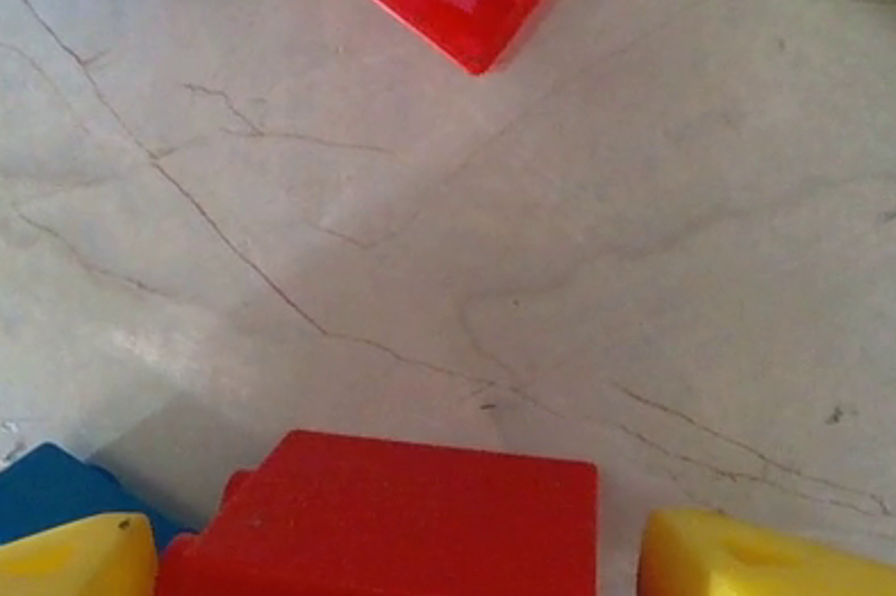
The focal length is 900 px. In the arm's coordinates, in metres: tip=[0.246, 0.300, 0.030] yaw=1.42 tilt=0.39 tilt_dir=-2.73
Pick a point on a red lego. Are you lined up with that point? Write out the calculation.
Red lego: at (396, 583)
Going straight down, the gripper lands at: (394, 558)
Error right in the image ≈ 0.002 m
Error up in the image ≈ 0.004 m
Image right, in the arm's axes = (cos(yaw), sin(yaw)) = (cos(1.42), sin(1.42)) = (0.150, 0.989)
Image up, in the arm's axes = (-sin(yaw), cos(yaw)) = (-0.989, 0.150)
Move = error right · image right + error up · image up = 0.002 · (0.150, 0.989) + 0.004 · (-0.989, 0.150) = (-0.004, 0.003) m
Target = tip + move = (0.246, 0.300) + (-0.004, 0.003) = (0.242, 0.303) m
Distance to move = √((-0.004)² + 0.003²) = 0.005 m
Lined up (within 0.02 m)? 0.005 < 0.02, so yes
